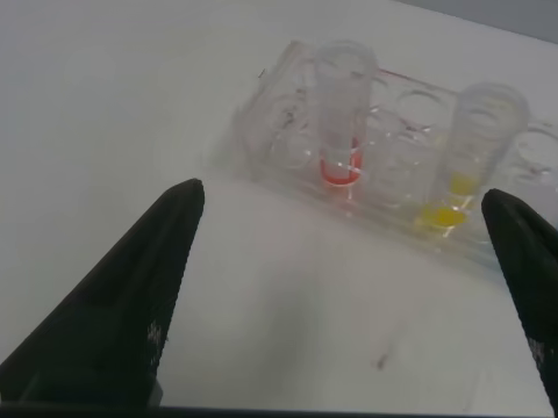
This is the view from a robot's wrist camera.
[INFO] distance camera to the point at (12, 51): 0.406 m
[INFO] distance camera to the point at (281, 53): 0.368 m
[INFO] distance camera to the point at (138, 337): 0.077 m
